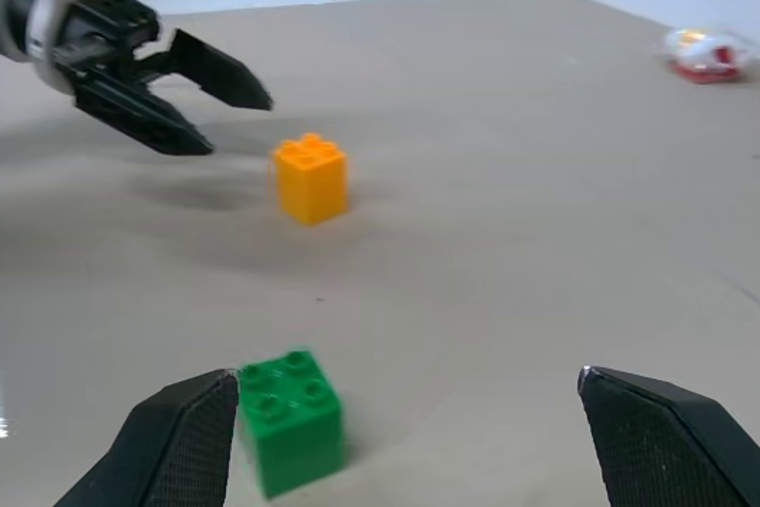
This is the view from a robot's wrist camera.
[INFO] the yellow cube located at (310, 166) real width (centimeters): 4.0
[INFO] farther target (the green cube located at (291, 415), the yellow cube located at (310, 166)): yellow cube
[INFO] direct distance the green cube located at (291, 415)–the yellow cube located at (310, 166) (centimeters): 17.3
